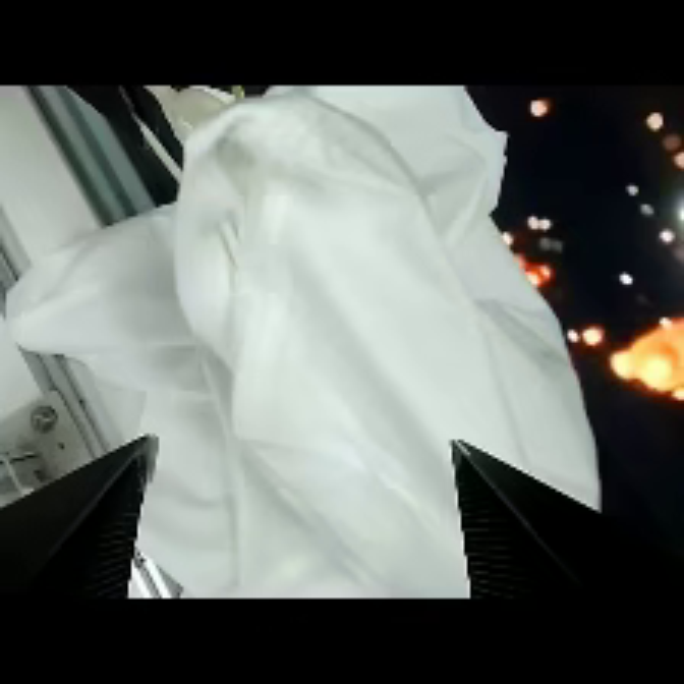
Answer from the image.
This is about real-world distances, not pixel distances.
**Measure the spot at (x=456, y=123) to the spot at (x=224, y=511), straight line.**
Approximately 31.0 cm

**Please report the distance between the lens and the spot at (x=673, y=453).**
Approximately 42.6 cm

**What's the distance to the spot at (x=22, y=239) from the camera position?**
Approximately 55.8 cm

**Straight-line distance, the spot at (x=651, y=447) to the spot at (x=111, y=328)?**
Approximately 38.0 cm

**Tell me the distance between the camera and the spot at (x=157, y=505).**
Approximately 52.0 cm

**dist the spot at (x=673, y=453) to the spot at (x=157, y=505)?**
Approximately 34.8 cm

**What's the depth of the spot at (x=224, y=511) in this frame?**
Approximately 50.6 cm

